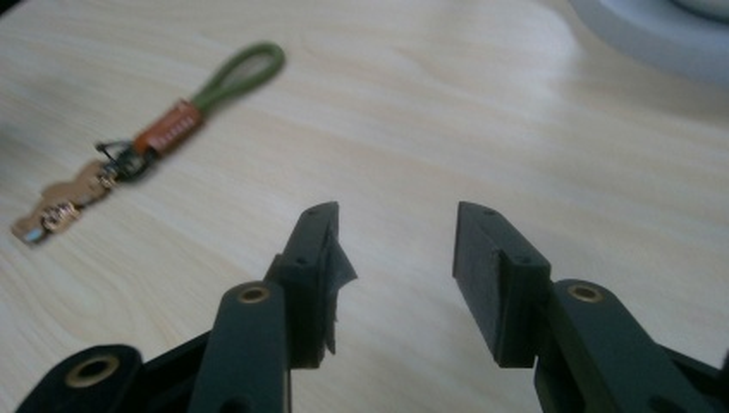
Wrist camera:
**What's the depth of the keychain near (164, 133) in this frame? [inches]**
It's 8.3 inches away.

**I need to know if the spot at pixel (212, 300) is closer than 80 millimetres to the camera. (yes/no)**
no

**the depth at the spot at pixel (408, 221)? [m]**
Estimated at 0.161 metres.

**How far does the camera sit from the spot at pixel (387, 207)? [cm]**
Estimated at 16.7 centimetres.

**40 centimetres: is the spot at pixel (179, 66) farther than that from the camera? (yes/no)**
no

